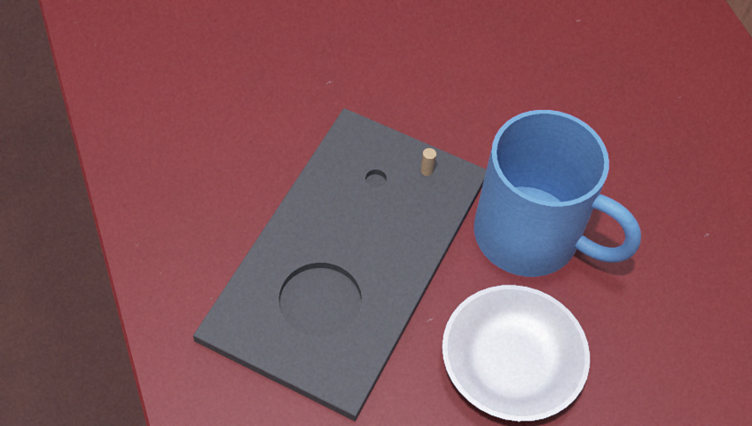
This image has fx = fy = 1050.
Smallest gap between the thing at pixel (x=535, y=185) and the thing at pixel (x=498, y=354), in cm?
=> 1.9
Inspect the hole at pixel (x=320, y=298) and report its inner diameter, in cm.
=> 5.4
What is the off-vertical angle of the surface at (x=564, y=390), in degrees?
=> 42
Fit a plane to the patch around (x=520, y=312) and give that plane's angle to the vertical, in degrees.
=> 52
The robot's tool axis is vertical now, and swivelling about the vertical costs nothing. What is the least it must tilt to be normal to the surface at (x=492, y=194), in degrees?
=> 90
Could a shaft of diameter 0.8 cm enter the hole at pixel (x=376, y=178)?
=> Yes.
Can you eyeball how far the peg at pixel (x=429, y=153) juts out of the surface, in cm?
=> 2.1
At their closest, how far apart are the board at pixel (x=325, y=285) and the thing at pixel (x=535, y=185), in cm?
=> 0.5
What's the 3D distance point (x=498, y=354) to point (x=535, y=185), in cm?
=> 13.4
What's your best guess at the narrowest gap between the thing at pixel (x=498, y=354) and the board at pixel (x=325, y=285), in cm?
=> 2.7
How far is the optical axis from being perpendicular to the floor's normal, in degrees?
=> 58
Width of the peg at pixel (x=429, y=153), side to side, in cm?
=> 0.9
